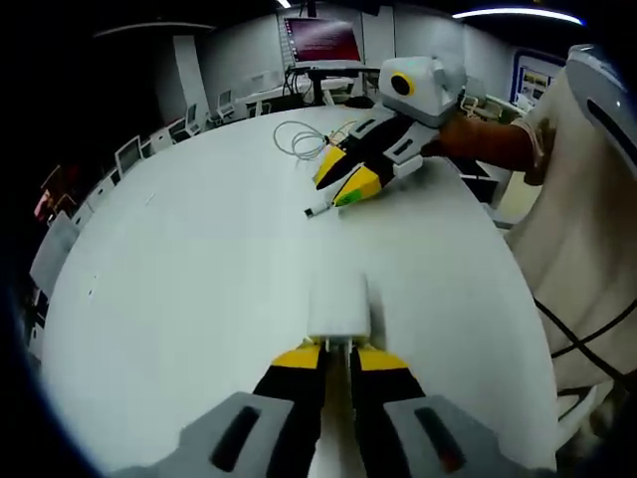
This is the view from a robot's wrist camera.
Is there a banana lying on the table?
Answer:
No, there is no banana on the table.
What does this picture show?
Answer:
A gripper with yellow-tipped fingers holds a small white block over a white table while a person's arm with a second gripper handles a cable in a room with screens.
The white desk seen at (198, 269) vs the white charger adapter seen at (339, 308): is the first one farther from the camera? (yes/no)
Answer:
Yes.
Is it the case that the point at (439, 268) lies farther from the camera than the point at (180, 202)? (yes/no)
Answer:
No.
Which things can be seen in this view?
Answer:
A white table, a small white block, a cable, two grippers with yellow tips, a person's arm and a screen in the background.
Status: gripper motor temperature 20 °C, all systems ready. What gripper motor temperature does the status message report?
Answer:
The reported gripper motor temperature is 20 °C.
